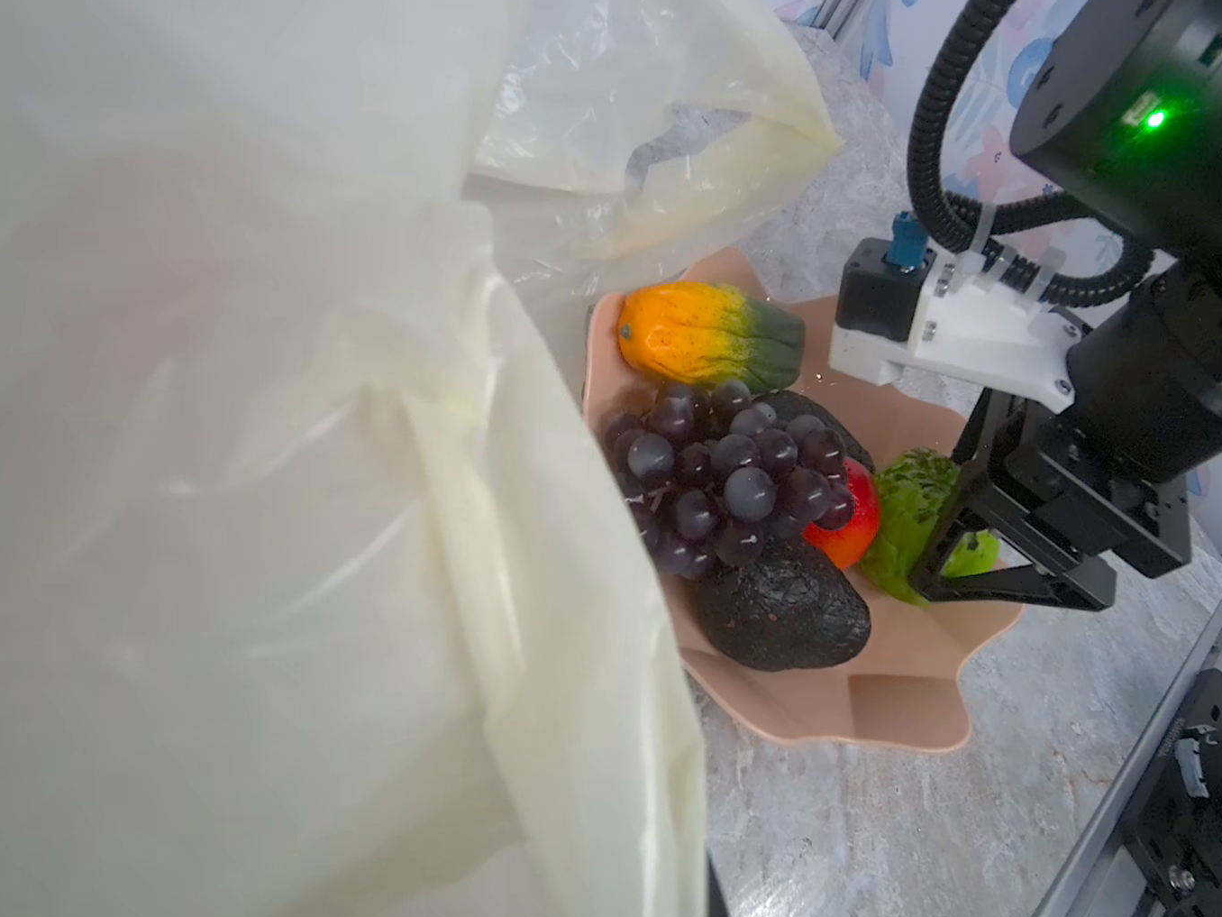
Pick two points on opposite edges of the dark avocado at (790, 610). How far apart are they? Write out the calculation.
Physical span: about 6.3 cm
Edge pixels: (719, 651), (847, 579)
Span in the image = sqrt((847 - 719)^2 + (651 - 579)^2) = 147 px
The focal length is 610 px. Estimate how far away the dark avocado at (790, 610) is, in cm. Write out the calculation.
Distance = focal length * physical span / span in the image = 610 * 6.3 / 147 = 26.1 cm
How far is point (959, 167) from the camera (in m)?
0.73
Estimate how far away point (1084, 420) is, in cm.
21.6
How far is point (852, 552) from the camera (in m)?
0.29
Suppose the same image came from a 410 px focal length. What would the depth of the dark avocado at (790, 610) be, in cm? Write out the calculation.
Distance = focal length * physical span / span in the image = 410 * 6.3 / 147 = 17.6 cm
